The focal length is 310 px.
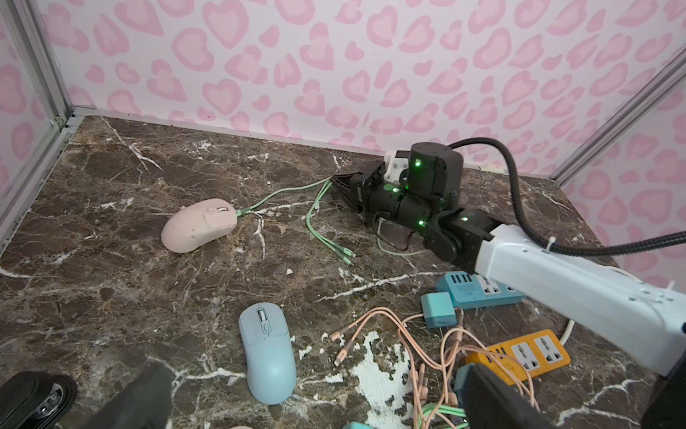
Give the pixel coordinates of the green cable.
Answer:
(310, 184)

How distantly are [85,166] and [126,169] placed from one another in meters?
0.058

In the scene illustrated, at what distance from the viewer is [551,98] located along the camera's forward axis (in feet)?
2.376

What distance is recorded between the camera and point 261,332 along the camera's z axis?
1.214ft

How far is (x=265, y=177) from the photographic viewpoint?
1.850ft

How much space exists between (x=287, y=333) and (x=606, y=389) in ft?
1.686

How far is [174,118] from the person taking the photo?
598 millimetres

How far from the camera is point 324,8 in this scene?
1.658 feet

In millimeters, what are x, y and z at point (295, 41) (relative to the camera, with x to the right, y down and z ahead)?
(-88, -290, 535)

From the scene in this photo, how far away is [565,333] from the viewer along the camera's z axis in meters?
0.565

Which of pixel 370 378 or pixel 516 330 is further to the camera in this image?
pixel 516 330

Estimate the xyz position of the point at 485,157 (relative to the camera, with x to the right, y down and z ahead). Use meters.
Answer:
(0.363, -0.139, 0.827)

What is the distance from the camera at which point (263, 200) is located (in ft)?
1.733

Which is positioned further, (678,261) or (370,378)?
(678,261)

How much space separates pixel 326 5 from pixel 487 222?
0.408m

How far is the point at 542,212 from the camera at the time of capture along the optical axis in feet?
2.536

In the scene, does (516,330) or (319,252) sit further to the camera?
(516,330)

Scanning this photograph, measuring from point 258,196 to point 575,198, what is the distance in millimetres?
861
